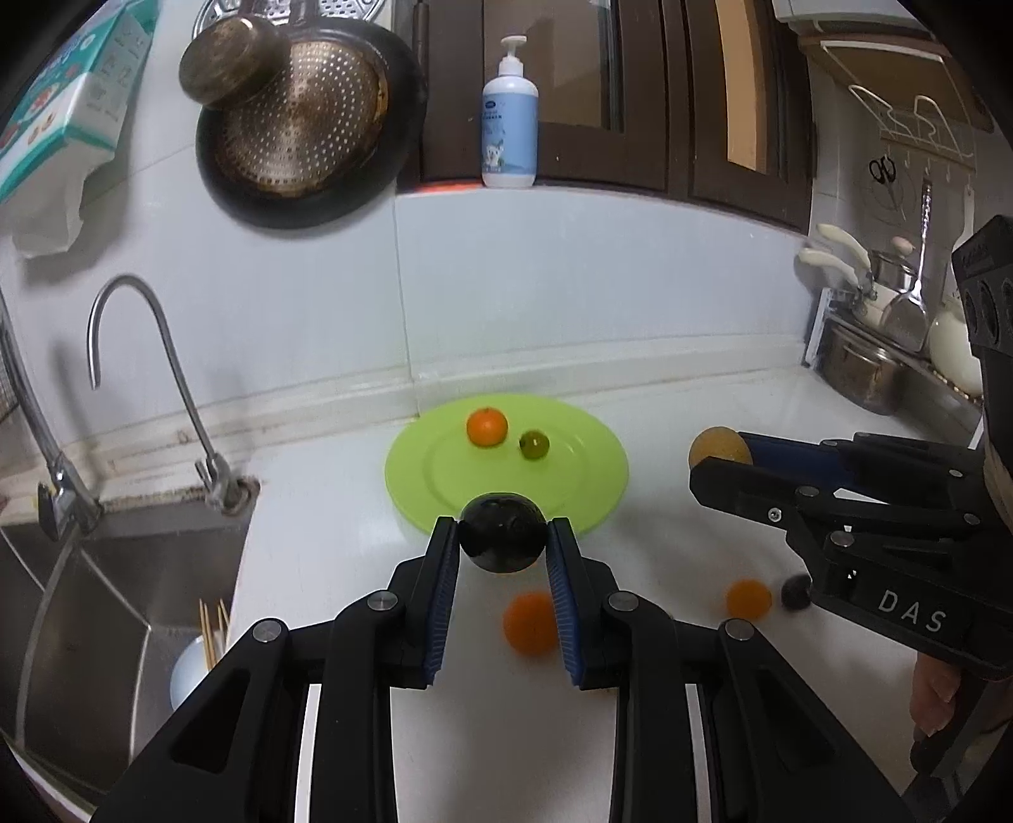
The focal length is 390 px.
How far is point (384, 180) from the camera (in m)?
0.295
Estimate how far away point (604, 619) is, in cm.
7.5
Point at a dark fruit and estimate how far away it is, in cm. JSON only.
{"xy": [502, 534], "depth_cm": 11.0}
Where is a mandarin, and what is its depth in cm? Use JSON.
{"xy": [486, 426], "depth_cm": 37.6}
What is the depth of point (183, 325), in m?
0.311
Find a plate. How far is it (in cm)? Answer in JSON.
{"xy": [589, 501], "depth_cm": 31.2}
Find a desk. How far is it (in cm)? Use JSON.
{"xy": [330, 507], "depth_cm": 32.4}
